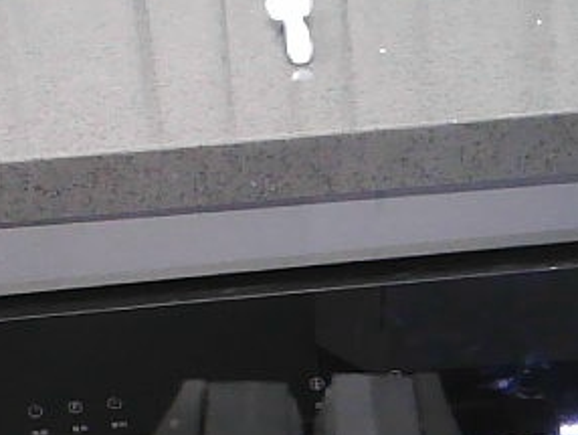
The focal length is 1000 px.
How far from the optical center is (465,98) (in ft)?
1.955

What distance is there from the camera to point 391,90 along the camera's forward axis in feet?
2.049

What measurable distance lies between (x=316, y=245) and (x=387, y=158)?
0.234 ft

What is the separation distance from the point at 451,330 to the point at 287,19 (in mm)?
272

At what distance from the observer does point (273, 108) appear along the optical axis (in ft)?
2.006

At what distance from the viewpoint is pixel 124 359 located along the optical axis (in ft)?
2.028

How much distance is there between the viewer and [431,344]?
622 mm

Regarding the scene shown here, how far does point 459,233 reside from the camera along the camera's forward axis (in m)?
0.602

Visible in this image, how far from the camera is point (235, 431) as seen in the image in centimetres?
10.5

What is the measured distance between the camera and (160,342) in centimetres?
61.4

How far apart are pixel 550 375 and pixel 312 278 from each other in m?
0.166

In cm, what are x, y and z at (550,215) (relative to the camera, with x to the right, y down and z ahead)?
(15.7, -0.1, 59.8)

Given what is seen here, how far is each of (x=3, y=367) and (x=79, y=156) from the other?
0.146 m

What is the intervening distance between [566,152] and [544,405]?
174mm

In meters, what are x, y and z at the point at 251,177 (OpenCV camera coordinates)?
(-0.022, -0.023, 0.576)

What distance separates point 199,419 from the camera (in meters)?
0.107

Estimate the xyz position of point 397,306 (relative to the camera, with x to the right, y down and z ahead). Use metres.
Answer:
(0.066, 0.055, 0.609)

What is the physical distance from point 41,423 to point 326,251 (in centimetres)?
21.1
